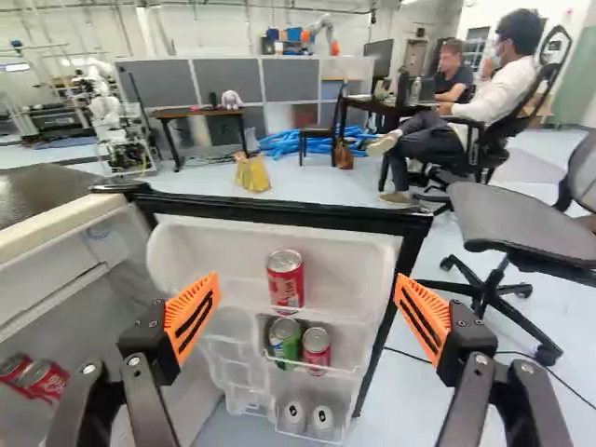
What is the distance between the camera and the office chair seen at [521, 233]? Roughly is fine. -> Roughly 71 cm from the viewpoint.
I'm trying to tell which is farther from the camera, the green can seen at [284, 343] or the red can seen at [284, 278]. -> It's the green can.
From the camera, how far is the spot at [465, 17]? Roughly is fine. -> It's about 550 cm away.
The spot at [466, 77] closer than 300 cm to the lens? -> yes
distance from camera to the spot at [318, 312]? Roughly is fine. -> I'd estimate 38 cm.
